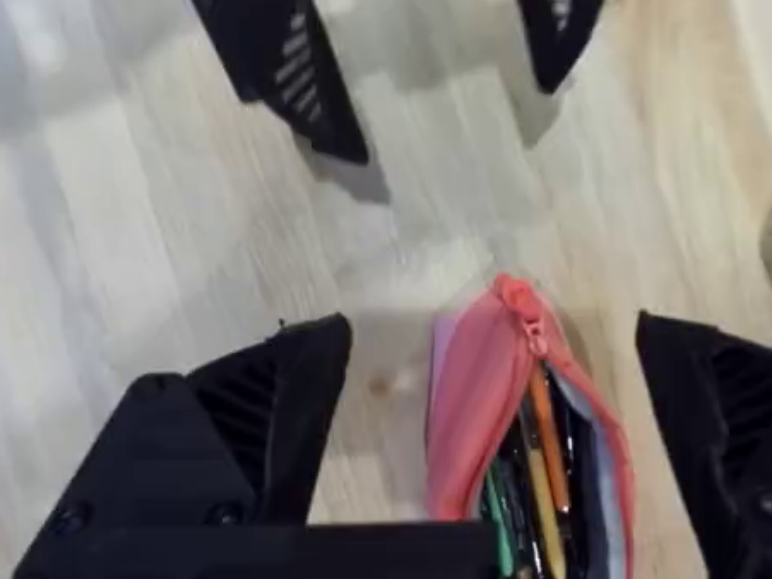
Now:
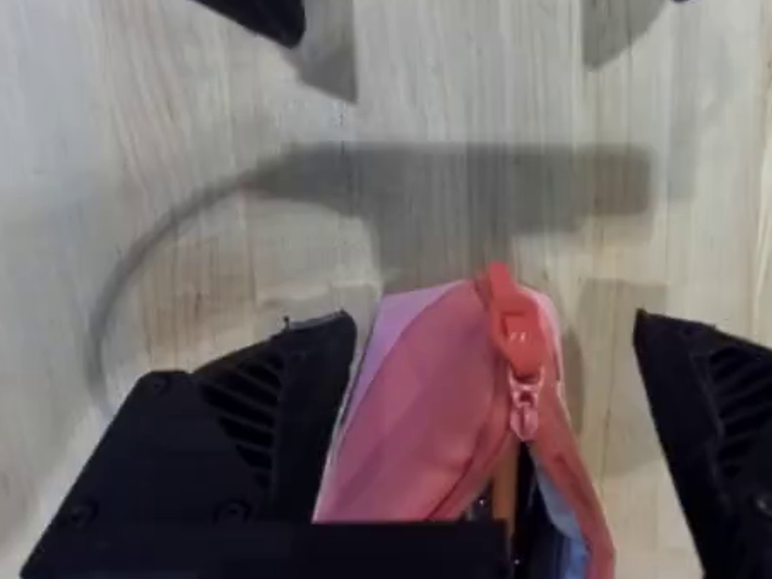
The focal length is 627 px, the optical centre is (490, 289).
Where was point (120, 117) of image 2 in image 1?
[253, 249]
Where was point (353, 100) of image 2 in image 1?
[389, 203]
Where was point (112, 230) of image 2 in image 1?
[259, 320]
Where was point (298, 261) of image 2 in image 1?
[377, 312]
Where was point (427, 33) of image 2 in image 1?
[424, 153]
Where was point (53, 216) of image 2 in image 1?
[223, 320]
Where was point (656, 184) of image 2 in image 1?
[593, 207]
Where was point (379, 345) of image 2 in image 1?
[441, 346]
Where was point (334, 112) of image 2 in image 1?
[380, 214]
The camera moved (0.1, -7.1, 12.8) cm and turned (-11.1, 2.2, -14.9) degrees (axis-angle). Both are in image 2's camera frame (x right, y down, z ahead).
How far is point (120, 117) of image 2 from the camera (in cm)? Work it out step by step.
Same point in image 1: (253, 249)
Lens distortion: small
Corrected for the turn = (253, 249) rotated by (11.1, -2.2, 14.9) degrees = (250, 56)
Disparity in x = 250 - 120 = 130 px
Pixels from centre = 250 - 490 = -240 px
Depth = (focal length * move right - pixels from centre * move ahead) / disparity = (627 * 0.1 - (-240) * 12.8) / 130 = (62.7 - (-3072)) / 130 = 3134.7 / 130 = 24.1 cm
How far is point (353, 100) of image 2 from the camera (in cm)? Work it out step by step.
Same point in image 1: (389, 203)
Lens distortion: small
Corrected for the turn = (389, 203) rotated by (11.1, -2.2, 14.9) degrees = (402, 46)
Disparity in y = 46 - 100 = -54 px
Pixels from centre = 46 - 289 = -243 px
Depth = (focal length * move down - pixels from centre * move ahead) / disparity = (627 * (-7.1) - (-243) * 12.8) / (-54) = (-4451.7 - (-3110.4)) / (-54) = -1341.3 / (-54) = 24.8 cm
